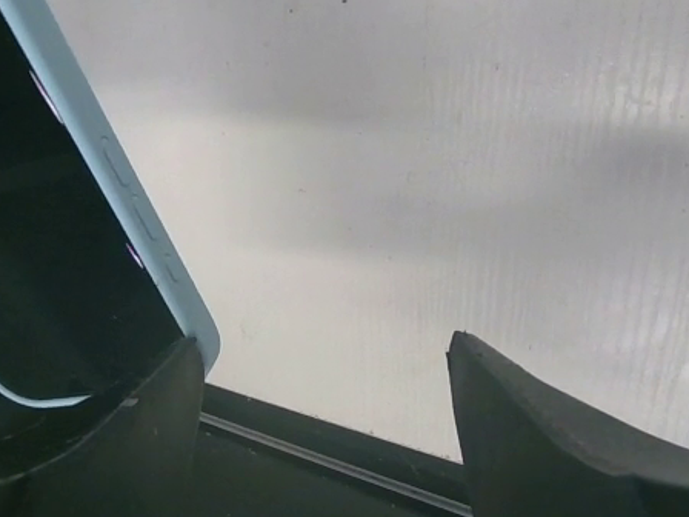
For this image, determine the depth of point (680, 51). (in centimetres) I'd estimate 21.8 centimetres.
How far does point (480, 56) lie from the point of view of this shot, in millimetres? The depth is 255 millimetres.
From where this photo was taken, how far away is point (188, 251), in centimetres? Its depth is about 37.5 centimetres.
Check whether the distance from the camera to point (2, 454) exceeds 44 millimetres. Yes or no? yes
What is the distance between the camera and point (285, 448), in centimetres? Around 36.9 centimetres.
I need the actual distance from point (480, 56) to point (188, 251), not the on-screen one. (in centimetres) That's roughly 21.2 centimetres.
